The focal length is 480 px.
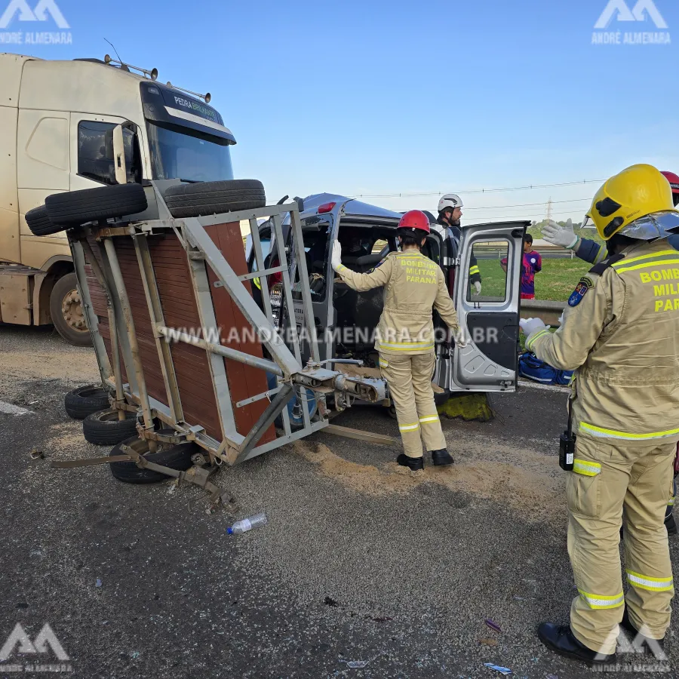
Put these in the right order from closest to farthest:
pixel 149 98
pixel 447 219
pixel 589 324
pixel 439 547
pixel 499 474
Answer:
pixel 589 324 < pixel 439 547 < pixel 499 474 < pixel 447 219 < pixel 149 98

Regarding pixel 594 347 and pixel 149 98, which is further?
pixel 149 98

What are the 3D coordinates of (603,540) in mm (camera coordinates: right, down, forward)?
(1090, 829, 1997)

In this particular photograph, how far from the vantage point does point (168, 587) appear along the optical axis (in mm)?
2521

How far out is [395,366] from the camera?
152 inches

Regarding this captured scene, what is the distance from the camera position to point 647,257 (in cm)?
188

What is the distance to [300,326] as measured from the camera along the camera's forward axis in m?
4.64

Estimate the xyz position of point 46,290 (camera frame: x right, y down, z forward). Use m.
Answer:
(-4.51, -0.75, 7.46)

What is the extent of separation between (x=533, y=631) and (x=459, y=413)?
2.83 m

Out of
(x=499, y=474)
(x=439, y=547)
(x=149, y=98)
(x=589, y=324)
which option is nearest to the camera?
(x=589, y=324)

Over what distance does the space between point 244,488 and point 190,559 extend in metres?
0.74

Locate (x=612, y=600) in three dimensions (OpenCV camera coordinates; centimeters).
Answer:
(113, 108, 200)

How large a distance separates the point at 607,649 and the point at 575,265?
1793 centimetres

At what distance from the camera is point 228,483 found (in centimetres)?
348

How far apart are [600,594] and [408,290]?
2351 millimetres

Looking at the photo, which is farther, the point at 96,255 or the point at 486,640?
the point at 96,255

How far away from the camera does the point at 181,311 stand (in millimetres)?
3289

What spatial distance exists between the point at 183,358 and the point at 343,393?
1.67m

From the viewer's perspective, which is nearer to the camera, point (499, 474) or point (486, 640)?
point (486, 640)

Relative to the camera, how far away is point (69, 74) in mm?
6883

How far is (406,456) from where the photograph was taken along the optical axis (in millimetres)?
3846

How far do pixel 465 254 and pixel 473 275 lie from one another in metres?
0.23

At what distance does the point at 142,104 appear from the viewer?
663 cm
